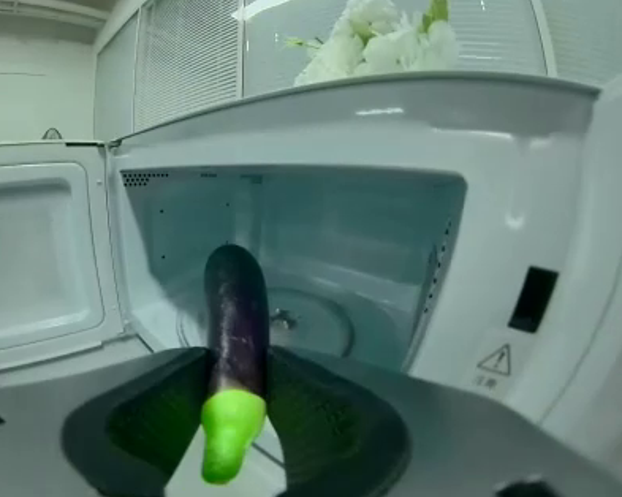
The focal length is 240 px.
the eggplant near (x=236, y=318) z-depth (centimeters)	11.8
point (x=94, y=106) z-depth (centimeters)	156.8
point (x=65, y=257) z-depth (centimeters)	16.6
